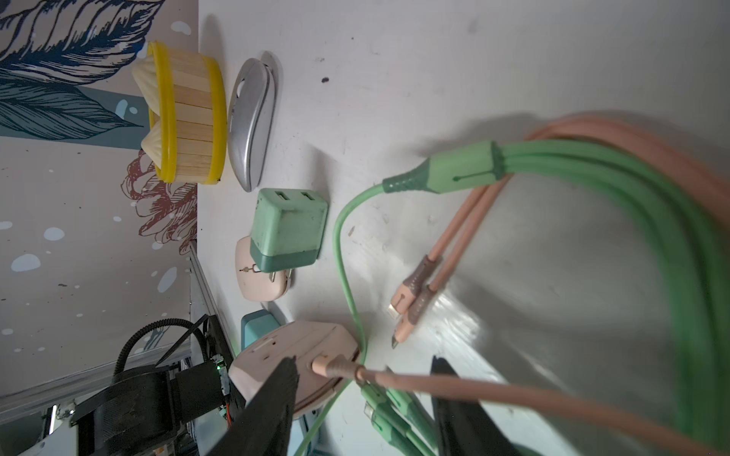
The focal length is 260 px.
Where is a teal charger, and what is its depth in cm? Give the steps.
Location: (290, 217)
Opposite edges: (253, 224), (322, 237)
Size in the image = √((322 - 253)² + (237 - 224)²) = 70 px
Physical size ≈ 4.4 cm
Distance from the camera = focal length × physical size / size in the image = 260 × 4.4 / 70 = 16.3 cm
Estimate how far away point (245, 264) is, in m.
0.234
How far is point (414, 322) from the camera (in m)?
0.124
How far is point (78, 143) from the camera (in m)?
0.410
